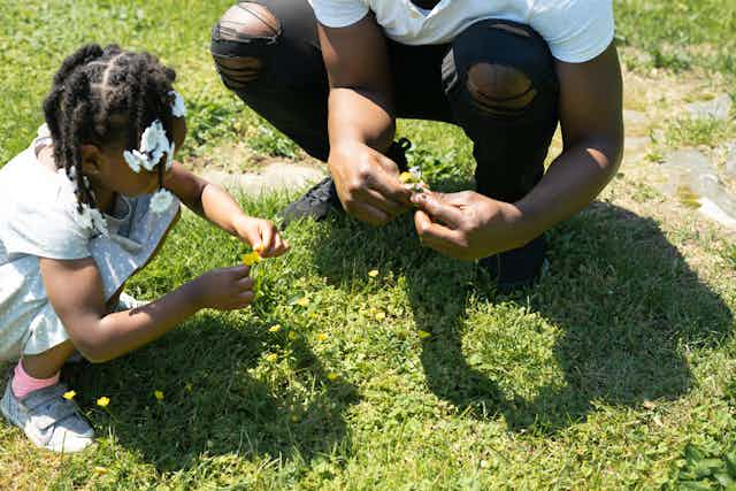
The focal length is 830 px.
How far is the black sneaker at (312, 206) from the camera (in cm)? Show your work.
Edges: (280, 229), (335, 191)
Actual span across the view ≈ 24.8 cm
Span in pixels = √((335 − 280)² + (229 − 191)²) = 67 px
Distance = focal length × actual span / span in pixels = 830 × 24.8 / 67 = 307.2 cm
